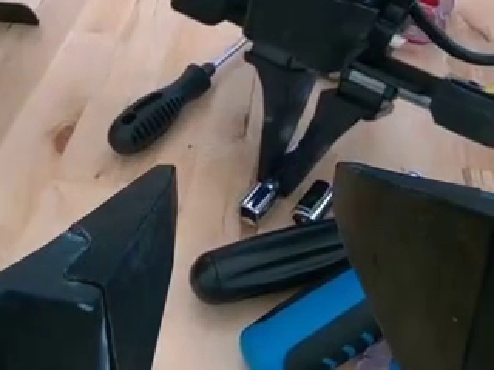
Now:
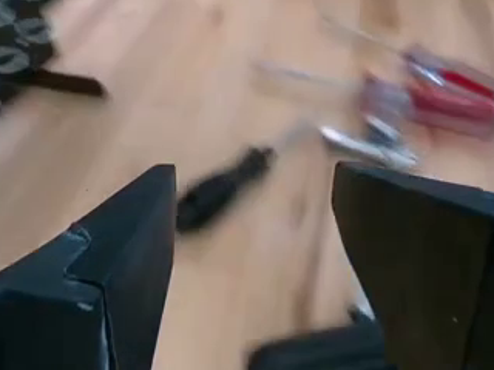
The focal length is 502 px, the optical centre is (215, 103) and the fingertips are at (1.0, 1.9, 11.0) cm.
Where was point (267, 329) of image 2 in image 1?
[216, 239]
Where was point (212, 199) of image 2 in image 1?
[153, 120]
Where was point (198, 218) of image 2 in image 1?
[139, 137]
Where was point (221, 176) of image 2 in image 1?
[162, 95]
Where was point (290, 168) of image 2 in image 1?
[234, 84]
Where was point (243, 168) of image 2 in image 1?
[186, 90]
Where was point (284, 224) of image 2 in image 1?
[229, 138]
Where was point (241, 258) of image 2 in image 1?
[187, 175]
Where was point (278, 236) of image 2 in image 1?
[223, 151]
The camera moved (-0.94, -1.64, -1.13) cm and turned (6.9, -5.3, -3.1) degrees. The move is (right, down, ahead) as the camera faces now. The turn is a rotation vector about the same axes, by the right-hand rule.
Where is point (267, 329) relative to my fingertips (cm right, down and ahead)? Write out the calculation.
Same point in image 1: (216, 239)
Lens distortion: small
Without the rotation = (216, 239) rotated by (-6.9, 5.3, 3.1) degrees = (254, 308)
Shift in y = 308 - 329 = -21 px
Pixels from centre = 308 - 103 = 205 px
Depth = (focal length * move down - pixels from centre * move ahead) / shift = (502 * (-1.64) - 205 * (-1.13)) / (-21) = (-823.28 - (-231.65)) / (-21) = -591.63 / (-21) = 28.2 cm
Right of the camera = (x - centre x) * depth / focal length = (267 - 215) * 28.2 / 502 = 2.9 cm
Down from the camera = (y - centre y) * depth / focal length = (329 - 103) * 28.2 / 502 = 12.7 cm
From the fingertips = (right, down, depth) - fingertips = (2.9, 12.7, 28.2) - (1.0, 1.9, 11.0) = (1.9, 10.8, 17.2) cm
If I closed now, would that point be between the fingertips? no
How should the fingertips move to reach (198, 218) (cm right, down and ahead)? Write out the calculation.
Same point in image 1: (139, 137)
Lens distortion: small
Without the rotation = (139, 137) rotated by (-6.9, 5.3, 3.1) degrees = (182, 195)
Shift in y = 195 - 218 = -23 px
Pixels from centre = 195 - 103 = 92 px
Depth = (focal length * move down - pixels from centre * move ahead) / shift = (502 * (-1.64) - 92 * (-1.13)) / (-23) = (-823.28 - (-103.96)) / (-23) = -719.32 / (-23) = 31.3 cm
Right of the camera = (x - centre x) * depth / focal length = (198 - 215) * 31.3 / 502 = -1.1 cm
Down from the camera = (y - centre y) * depth / focal length = (218 - 103) * 31.3 / 502 = 7.2 cm
From the fingertips = (right, down, depth) - fingertips = (-1.1, 7.2, 31.3) - (1.0, 1.9, 11.0) = (-2.1, 5.3, 20.3) cm
If I closed now, would that point be between the fingertips? no
